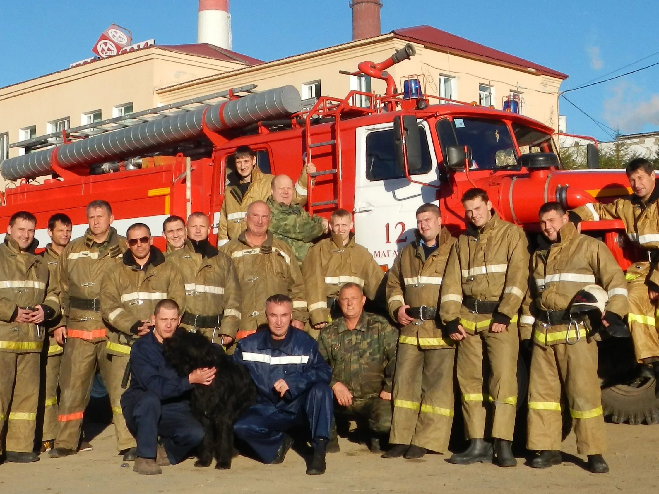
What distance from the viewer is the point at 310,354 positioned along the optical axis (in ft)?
22.0

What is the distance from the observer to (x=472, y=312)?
6.60 m

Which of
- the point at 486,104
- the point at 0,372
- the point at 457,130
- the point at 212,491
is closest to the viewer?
the point at 212,491

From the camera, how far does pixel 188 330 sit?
7035 mm

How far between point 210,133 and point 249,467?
12.9 ft

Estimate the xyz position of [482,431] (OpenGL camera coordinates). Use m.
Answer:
(1.10, -1.33, -6.55)

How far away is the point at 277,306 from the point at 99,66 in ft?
76.7

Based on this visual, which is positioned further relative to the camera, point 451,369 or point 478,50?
point 478,50

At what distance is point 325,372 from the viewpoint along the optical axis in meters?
6.70

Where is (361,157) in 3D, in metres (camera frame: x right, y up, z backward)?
(0.29, 0.80, -8.10)

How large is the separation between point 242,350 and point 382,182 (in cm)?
213

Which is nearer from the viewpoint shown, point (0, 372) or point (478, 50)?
point (0, 372)

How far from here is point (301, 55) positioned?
25.3 meters

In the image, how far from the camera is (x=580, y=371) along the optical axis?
6215 mm

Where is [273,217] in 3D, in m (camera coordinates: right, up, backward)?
(-0.48, 0.25, -7.77)

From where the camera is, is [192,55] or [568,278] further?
[192,55]

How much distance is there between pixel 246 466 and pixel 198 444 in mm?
390

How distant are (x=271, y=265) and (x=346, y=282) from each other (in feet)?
2.09

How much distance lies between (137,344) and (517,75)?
23.1 m

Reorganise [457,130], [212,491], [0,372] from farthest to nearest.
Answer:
[457,130] → [0,372] → [212,491]

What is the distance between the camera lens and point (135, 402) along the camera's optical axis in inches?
252

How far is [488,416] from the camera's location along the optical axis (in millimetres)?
6651

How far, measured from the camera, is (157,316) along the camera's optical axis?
21.2 ft
